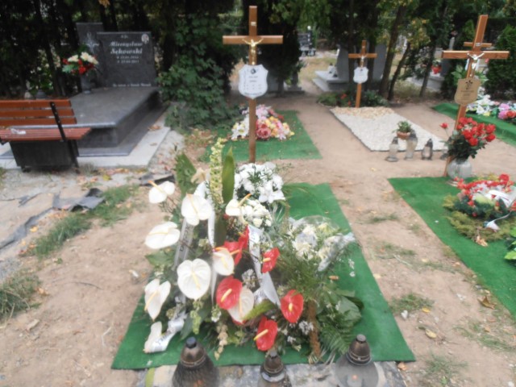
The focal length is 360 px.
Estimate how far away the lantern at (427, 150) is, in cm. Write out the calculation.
Endpoints: (430, 138), (428, 160)
True size ~ 23.8 cm
Size in the image = sqrt((430 - 428)**2 + (160 - 138)**2) = 22 px
Distance = focal length * true size / size in the image = 360 * 23.8 / 22 = 389.5 cm
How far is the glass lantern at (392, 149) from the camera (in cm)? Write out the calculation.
Endpoints: (397, 137), (389, 162)
True size ~ 32.4 cm
Size in the image = sqrt((397 - 389)**2 + (162 - 137)**2) = 26 px
Distance = focal length * true size / size in the image = 360 * 32.4 / 26 = 448.6 cm
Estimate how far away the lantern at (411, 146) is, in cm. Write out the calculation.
Endpoints: (412, 131), (409, 159)
True size ~ 30.7 cm
Size in the image = sqrt((412 - 409)**2 + (159 - 131)**2) = 28 px
Distance = focal length * true size / size in the image = 360 * 30.7 / 28 = 394.7 cm
